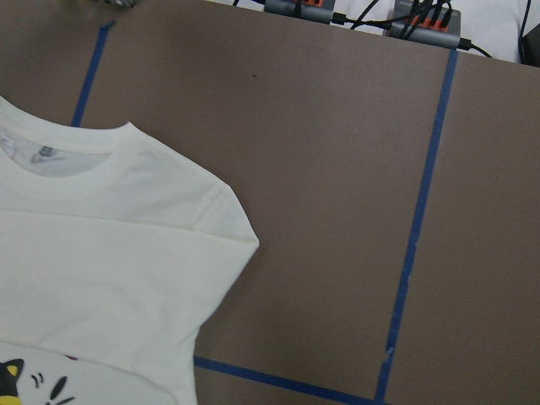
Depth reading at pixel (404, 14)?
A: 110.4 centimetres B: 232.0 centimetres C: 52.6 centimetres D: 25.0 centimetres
C
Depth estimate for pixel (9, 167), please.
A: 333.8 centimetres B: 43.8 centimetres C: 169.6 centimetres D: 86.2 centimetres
B
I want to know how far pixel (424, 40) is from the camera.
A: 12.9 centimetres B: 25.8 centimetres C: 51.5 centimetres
C
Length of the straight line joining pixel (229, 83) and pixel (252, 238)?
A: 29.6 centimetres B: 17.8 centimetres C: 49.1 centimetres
B
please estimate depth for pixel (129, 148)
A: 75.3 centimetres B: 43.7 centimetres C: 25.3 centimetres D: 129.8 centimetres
B
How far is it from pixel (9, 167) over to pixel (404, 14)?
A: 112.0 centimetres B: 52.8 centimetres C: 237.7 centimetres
B
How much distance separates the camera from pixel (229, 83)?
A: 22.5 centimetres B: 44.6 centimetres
B
